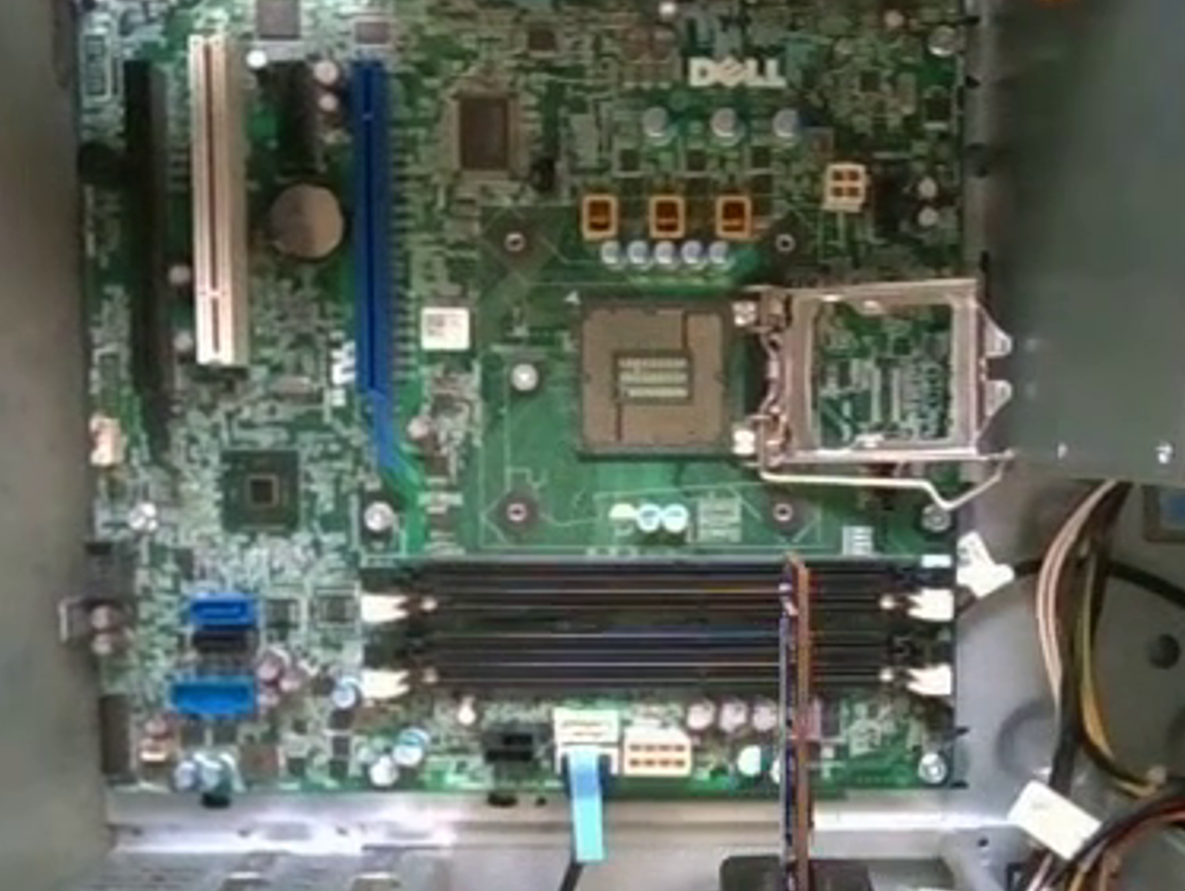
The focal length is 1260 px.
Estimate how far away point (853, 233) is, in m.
0.35
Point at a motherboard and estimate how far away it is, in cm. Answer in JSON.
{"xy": [495, 366], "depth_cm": 35.2}
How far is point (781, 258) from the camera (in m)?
0.35
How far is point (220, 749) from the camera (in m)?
0.36
